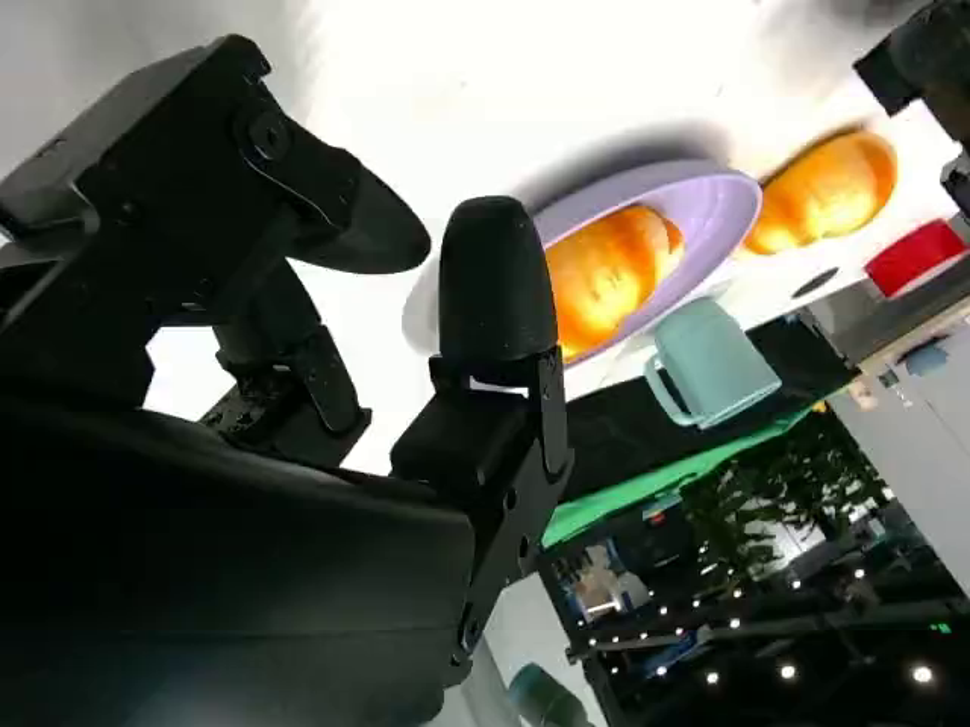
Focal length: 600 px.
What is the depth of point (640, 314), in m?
0.406
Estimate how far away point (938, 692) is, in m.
3.284
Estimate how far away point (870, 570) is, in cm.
366.5
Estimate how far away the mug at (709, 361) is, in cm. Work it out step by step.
Real span ≈ 9.8 cm
Endpoints: (657, 401), (746, 334)
Span in pixels = √((746 − 657)² + (401 − 334)²) = 111 px
Distance from the camera = focal length × real span / span in pixels = 600 × 9.8 / 111 = 53.0 cm
